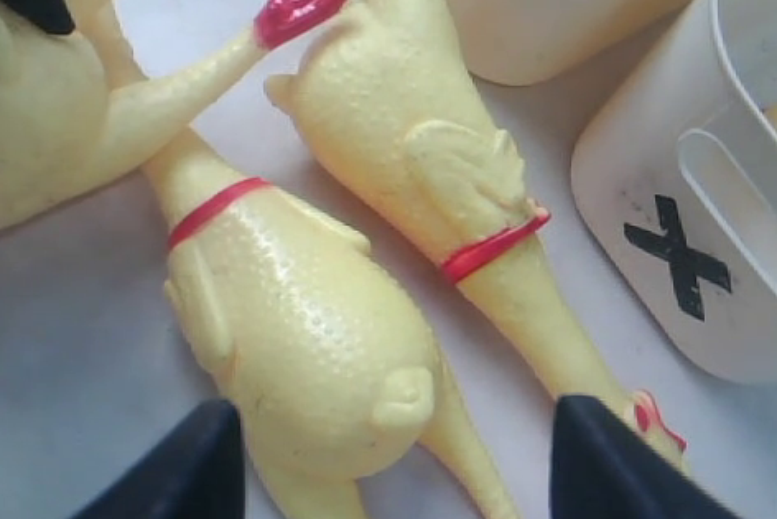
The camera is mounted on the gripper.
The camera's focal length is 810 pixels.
Prompt: Is the gap between the fingertips and the feet-up chicken @ (381,99) smaller than 0.38 m? Return a boolean.
Response: True

